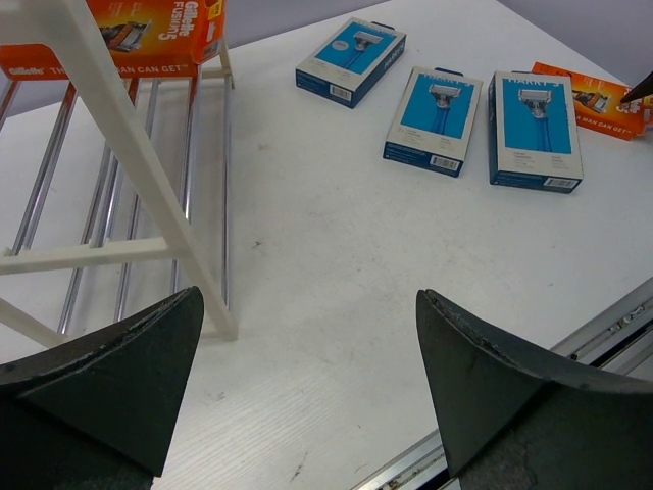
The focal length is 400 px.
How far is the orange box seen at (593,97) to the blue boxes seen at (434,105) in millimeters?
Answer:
~264mm
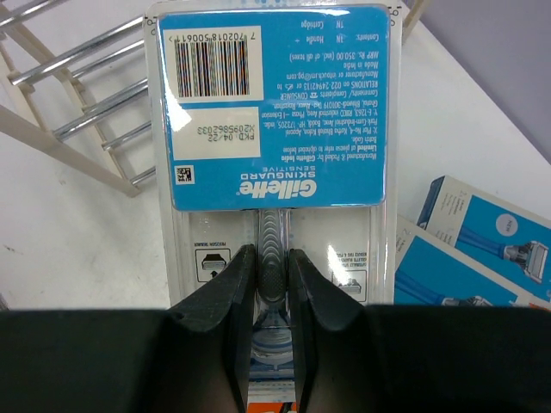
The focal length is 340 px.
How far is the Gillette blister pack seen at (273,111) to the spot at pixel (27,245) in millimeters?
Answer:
~459mm
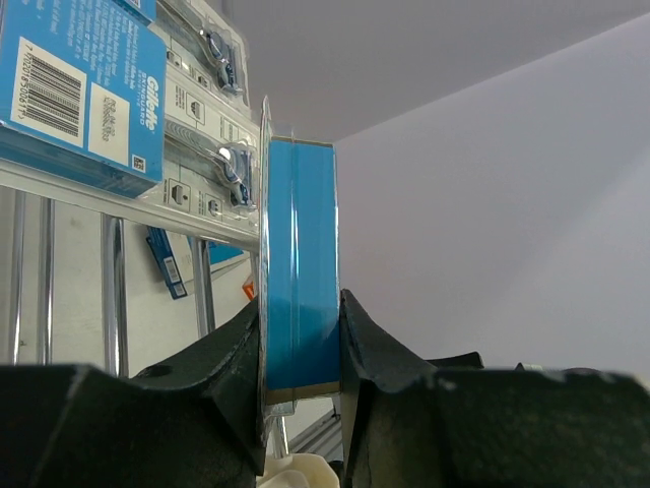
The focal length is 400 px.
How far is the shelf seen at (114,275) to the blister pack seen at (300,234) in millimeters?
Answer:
~110mm
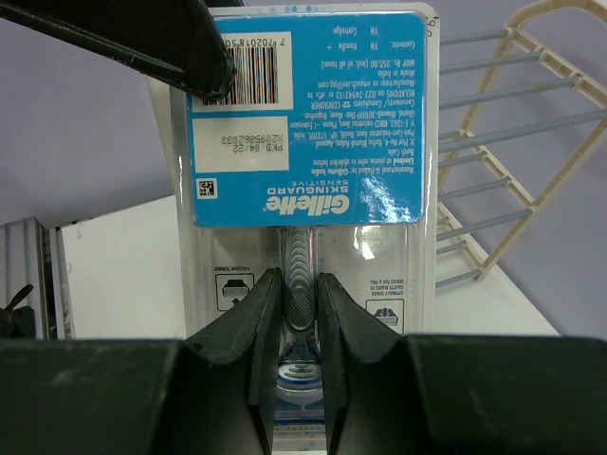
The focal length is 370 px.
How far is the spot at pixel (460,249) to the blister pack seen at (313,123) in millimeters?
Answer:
~647mm
